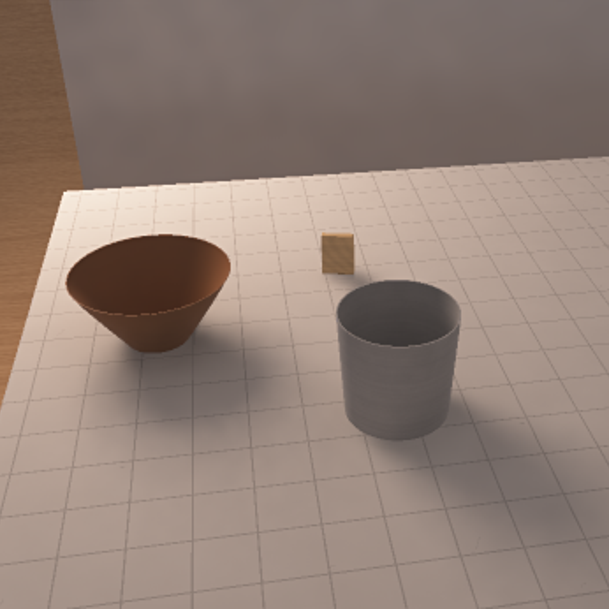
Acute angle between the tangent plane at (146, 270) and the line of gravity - 32°
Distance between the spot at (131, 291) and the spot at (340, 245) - 243 millimetres
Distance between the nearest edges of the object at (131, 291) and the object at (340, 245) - 134 millimetres
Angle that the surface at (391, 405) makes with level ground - 86°
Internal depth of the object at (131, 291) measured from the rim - 74 millimetres
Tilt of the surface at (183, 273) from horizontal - 58°
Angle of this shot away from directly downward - 58°
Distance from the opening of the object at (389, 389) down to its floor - 104 millimetres
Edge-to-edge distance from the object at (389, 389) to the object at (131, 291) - 142 millimetres
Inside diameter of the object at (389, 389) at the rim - 110 millimetres
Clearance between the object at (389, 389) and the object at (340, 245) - 200 millimetres
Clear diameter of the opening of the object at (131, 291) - 163 millimetres
